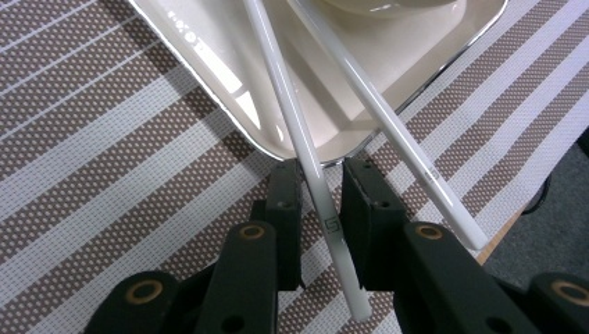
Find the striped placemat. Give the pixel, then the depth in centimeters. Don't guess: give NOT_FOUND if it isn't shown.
(89, 173), 10.9cm
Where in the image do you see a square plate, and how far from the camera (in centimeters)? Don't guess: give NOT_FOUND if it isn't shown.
(229, 77), 12.3cm
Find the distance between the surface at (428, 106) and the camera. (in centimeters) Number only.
14.5
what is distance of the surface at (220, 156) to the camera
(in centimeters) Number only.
12.0
